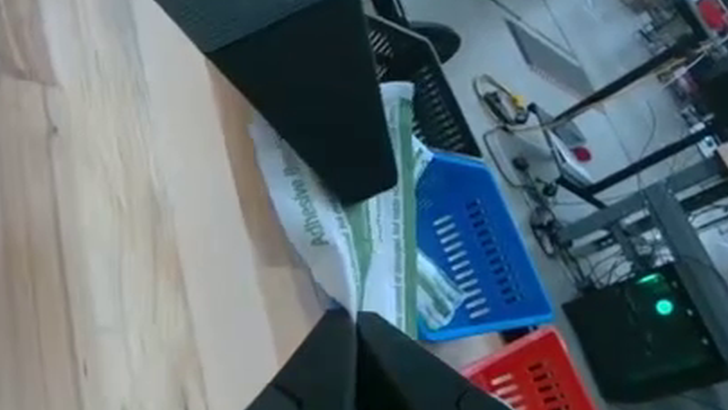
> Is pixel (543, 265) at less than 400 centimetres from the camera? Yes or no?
Yes
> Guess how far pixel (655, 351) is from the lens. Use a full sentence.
The distance between the lens and pixel (655, 351) is 258 centimetres.
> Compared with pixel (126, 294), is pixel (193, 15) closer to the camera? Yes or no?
Yes
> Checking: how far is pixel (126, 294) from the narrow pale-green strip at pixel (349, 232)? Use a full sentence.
The straight-line distance between pixel (126, 294) and the narrow pale-green strip at pixel (349, 232) is 16 centimetres.
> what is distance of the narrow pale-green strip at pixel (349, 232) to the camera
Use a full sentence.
The depth of the narrow pale-green strip at pixel (349, 232) is 11 centimetres.
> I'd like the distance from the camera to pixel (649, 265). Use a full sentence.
The range from the camera to pixel (649, 265) is 290 centimetres.
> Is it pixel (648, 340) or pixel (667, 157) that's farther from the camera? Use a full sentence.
Looking at pixel (648, 340) and pixel (667, 157), the one further back is pixel (667, 157).
